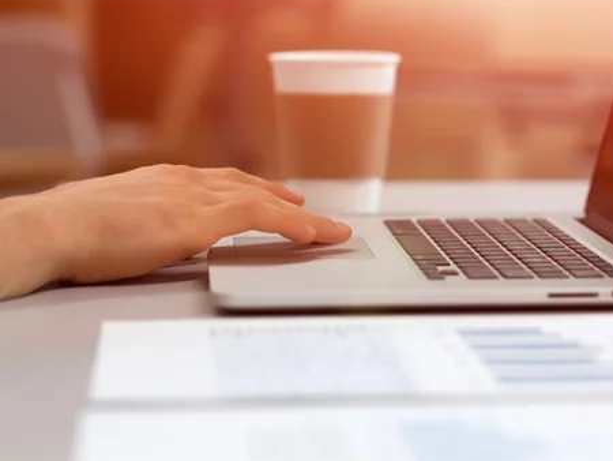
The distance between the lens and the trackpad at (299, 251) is 0.805 m.
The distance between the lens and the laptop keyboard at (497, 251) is 0.800 m.
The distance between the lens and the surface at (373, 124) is 0.981 m.
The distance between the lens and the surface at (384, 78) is 0.977 m.
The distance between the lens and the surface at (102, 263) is 0.777 m.
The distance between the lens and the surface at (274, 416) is 0.599 m.
